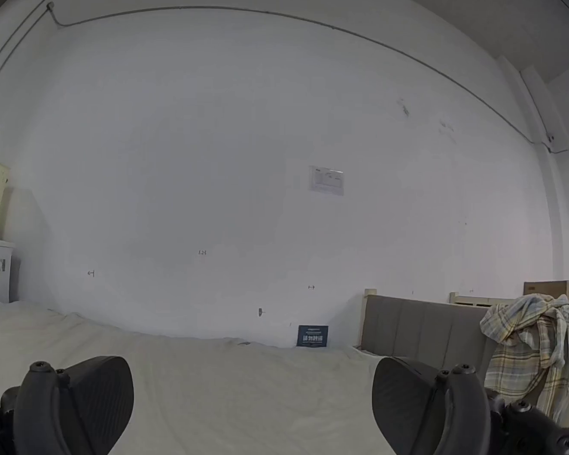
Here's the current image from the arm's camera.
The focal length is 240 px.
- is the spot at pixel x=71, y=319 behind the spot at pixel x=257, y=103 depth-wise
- no
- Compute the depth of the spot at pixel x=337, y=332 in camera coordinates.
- approximately 4.3 ft
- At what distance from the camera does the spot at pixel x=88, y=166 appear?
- approximately 3.7 ft
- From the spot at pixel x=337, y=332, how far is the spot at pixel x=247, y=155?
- approximately 3.8 ft
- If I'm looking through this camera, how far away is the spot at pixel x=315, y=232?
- approximately 4.5 ft
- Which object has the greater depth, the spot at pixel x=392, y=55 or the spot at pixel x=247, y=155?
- the spot at pixel x=392, y=55
